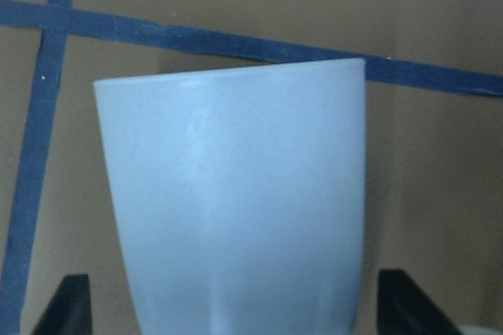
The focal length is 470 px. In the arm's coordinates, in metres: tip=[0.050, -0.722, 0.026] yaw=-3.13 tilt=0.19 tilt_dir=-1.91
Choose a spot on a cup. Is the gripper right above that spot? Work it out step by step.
Cup: at (235, 166)
Where the gripper would land: (230, 282)
Error right in the picture ≈ -0.004 m
Error up in the picture ≈ 0.041 m
Picture right, in the arm's axes = (cos(yaw), sin(yaw)) = (cos(-3.13), sin(-3.13)) = (-1.000, -0.012)
Picture up, in the arm's axes = (-sin(yaw), cos(yaw)) = (0.012, -1.000)
Move = error right × picture right + error up × picture up = -0.004 × (-1.000, -0.012) + 0.041 × (0.012, -1.000) = (0.004, -0.041) m
Target = tip + move = (0.050, -0.722) + (0.004, -0.041) = (0.054, -0.763) m
Distance to move = √(0.004² + (-0.041)²) = 0.041 m
Lined up (within 0.02 m)? 0.041 ≥ 0.02, so no
